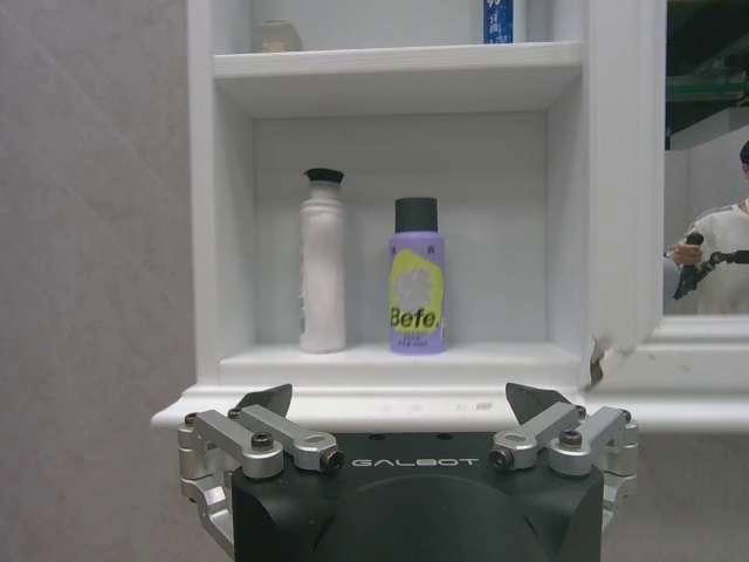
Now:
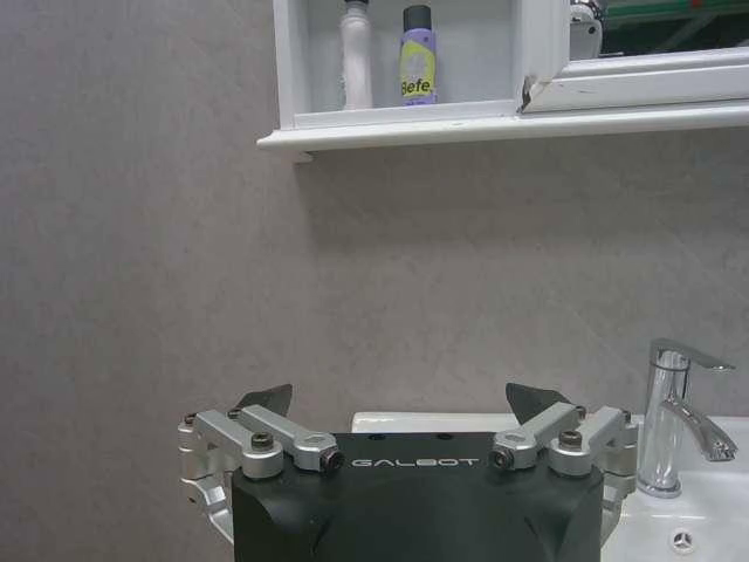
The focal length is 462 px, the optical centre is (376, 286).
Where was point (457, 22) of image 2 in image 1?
[469, 205]
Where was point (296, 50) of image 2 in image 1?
[229, 252]
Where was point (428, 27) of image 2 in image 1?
[434, 228]
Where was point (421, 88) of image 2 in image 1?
[423, 322]
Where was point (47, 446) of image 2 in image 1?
out of view
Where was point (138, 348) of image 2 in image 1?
out of view
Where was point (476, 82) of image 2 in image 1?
[497, 289]
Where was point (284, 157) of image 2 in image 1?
hidden
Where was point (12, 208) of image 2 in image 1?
out of view
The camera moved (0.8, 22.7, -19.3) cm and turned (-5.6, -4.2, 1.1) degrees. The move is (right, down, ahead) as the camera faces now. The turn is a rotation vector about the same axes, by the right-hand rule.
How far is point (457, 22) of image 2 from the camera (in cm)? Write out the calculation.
Same point in image 1: (469, 205)
Lens distortion: small
Without the rotation = (469, 205) rotated by (5.6, 4.2, -1.1) degrees = (505, 153)
Disparity in y = 153 - 22 = 131 px
Pixels from centre = 153 - 286 = -133 px
Depth = (focal length × move down - pixels from centre × move ahead) / disparity = (462 × 22.7 - (-133) × (-19.3)) / 131 = (10487.4 - 2566.9) / 131 = 7920.5 / 131 = 60.5 cm
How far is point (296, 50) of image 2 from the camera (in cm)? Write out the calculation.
Same point in image 1: (229, 252)
Lens distortion: small
Without the rotation = (229, 252) rotated by (5.6, 4.2, -1.1) degrees = (263, 210)
Disparity in y = 210 - 50 = 160 px
Pixels from centre = 210 - 286 = -76 px
Depth = (focal length × move down - pixels from centre × move ahead) / disparity = (462 × 22.7 - (-76) × (-19.3)) / 160 = (10487.4 - 1466.8) / 160 = 9020.6 / 160 = 56.4 cm
